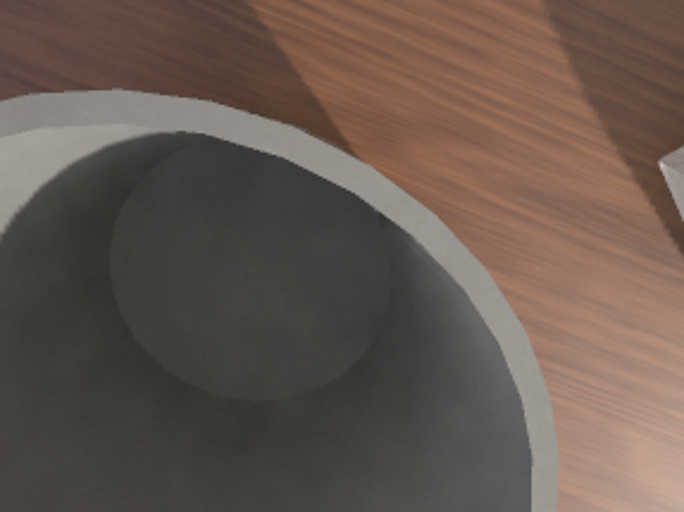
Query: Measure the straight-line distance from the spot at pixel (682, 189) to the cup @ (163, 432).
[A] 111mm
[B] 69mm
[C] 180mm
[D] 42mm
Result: A
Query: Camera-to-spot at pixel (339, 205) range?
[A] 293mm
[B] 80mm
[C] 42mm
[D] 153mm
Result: D
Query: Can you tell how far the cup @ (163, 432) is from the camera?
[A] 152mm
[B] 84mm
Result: A
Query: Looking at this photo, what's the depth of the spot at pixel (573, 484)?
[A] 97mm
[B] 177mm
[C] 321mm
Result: B
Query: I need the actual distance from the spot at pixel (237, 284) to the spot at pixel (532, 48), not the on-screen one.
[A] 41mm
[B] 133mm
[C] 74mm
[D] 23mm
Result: C
